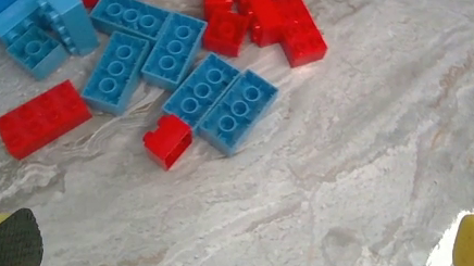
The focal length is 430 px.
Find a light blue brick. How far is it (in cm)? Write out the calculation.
Pixel: (229, 121)
Opposite edges: (212, 144), (261, 78)
Span in the image = sqrt((261 - 212)^2 + (144 - 78)^2) = 82 px
Actual span: about 6.6 cm
Distance from the camera = focal length * actual span / span in the image = 430 * 6.6 / 82 = 34.6 cm
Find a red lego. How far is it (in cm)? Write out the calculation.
Pixel: (55, 111)
Opposite edges: (4, 142), (81, 97)
Span in the image = sqrt((81 - 4)^2 + (142 - 97)^2) = 89 px
Actual span: about 6.3 cm
Distance from the camera = focal length * actual span / span in the image = 430 * 6.3 / 89 = 30.4 cm
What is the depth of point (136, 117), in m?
0.348
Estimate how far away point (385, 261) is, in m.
0.307
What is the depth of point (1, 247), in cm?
8.1
